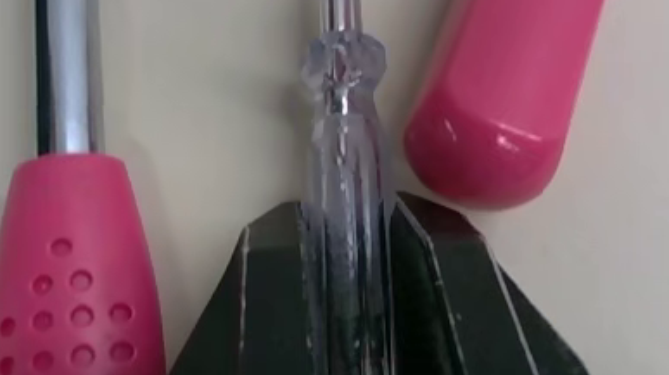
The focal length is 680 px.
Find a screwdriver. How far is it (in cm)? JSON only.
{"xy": [350, 204], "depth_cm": 9.0}
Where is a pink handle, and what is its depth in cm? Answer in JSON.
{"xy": [491, 114], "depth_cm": 8.6}
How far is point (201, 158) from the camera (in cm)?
10.0
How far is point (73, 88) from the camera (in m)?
0.096
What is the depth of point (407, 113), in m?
0.104
